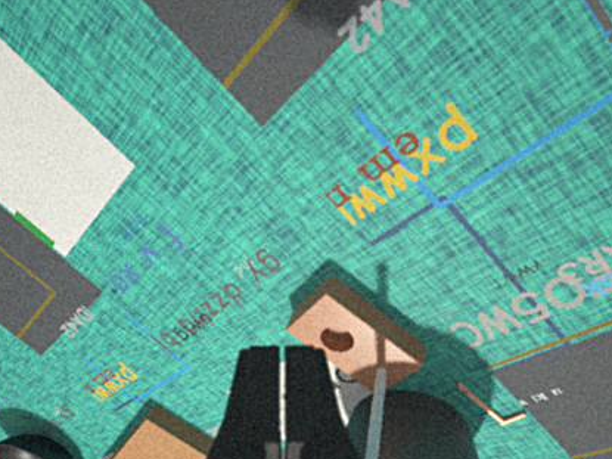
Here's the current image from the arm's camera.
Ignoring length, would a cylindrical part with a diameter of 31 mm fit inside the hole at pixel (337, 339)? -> no
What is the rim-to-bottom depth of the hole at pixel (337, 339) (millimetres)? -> 9
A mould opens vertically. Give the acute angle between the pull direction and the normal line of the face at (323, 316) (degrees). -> 0
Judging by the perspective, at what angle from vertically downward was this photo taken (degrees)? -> 33
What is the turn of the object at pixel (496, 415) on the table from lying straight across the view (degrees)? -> 39
